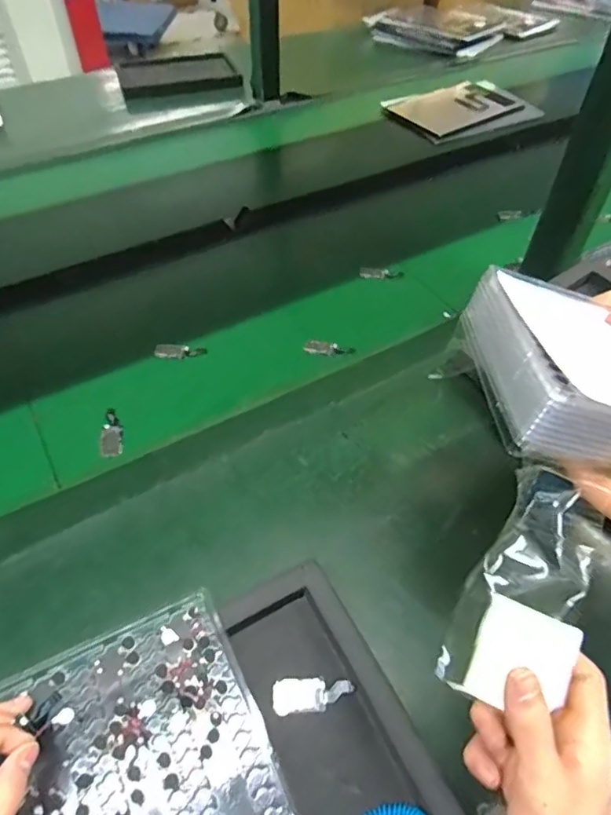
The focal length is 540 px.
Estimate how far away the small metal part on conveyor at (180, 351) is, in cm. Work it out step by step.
Endpoints: (153, 351), (206, 354)
True size: about 6.3 cm
Size in the image = sqrt((206 - 153)^2 + (354 - 351)^2) = 53 px
Distance = focal length * true size / size in the image = 540 * 6.3 / 53 = 64.2 cm
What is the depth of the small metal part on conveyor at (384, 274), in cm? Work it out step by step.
Endpoints: (359, 273), (403, 274)
True size: about 6.2 cm
Size in the image = sqrt((403 - 359)^2 + (274 - 273)^2) = 44 px
Distance = focal length * true size / size in the image = 540 * 6.2 / 44 = 76.1 cm
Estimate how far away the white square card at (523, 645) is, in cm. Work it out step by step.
Endpoints: (474, 642), (569, 684)
True size: about 6.1 cm
Size in the image = sqrt((569 - 474)^2 + (684 - 642)^2) = 104 px
Distance = focal length * true size / size in the image = 540 * 6.1 / 104 = 31.7 cm
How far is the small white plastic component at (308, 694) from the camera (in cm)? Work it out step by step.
Endpoints: (272, 694), (354, 691)
True size: about 6.1 cm
Size in the image = sqrt((354 - 272)^2 + (694 - 691)^2) = 82 px
Distance = focal length * true size / size in the image = 540 * 6.1 / 82 = 40.2 cm
